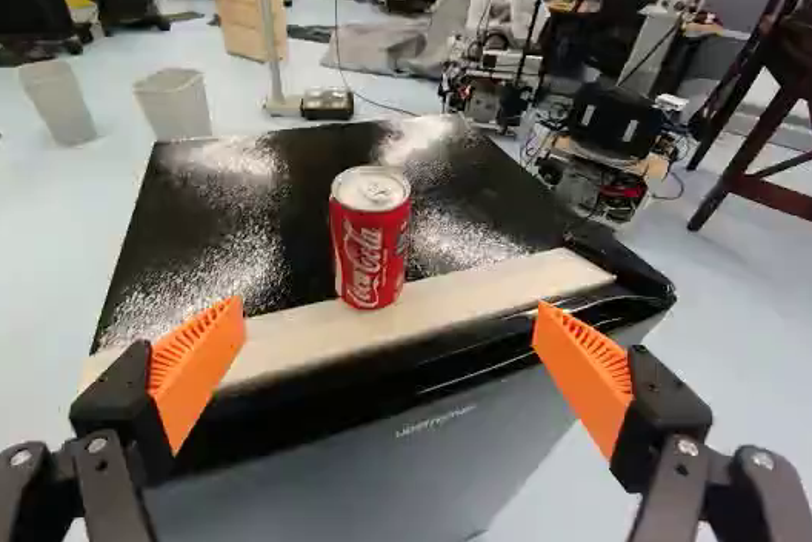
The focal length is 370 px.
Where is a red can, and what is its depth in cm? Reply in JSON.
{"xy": [369, 194], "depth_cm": 24.9}
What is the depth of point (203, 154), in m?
0.496
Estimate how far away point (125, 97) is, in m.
2.560
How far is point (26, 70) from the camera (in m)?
1.872
